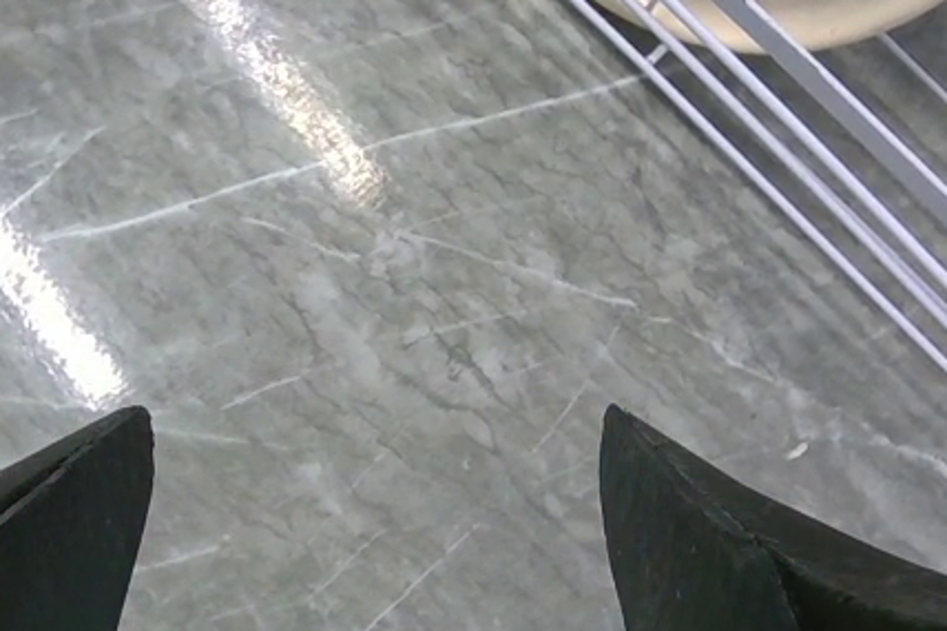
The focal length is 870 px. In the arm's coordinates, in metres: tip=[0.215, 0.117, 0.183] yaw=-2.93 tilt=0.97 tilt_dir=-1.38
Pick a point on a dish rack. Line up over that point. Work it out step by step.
Dish rack: pixel (899, 193)
Where the gripper would land: (381, 419)
Error right in the picture ≈ 0.202 m
Error up in the picture ≈ 0.088 m
Picture right, in the arm's axes = (cos(yaw), sin(yaw)) = (cos(-2.93), sin(-2.93)) = (-0.978, -0.210)
Picture up, in the arm's axes = (-sin(yaw), cos(yaw)) = (0.210, -0.978)
Move = error right × picture right + error up × picture up = 0.202 × (-0.978, -0.210) + 0.088 × (0.210, -0.978) = (-0.179, -0.128) m
Goal = tip + move = (0.215, 0.117) + (-0.179, -0.128) = (0.036, -0.011) m
Distance to move = √((-0.179)² + (-0.128)²) = 0.220 m
Lined up before moving (within 0.02 m)? 0.220 ≥ 0.02, so no
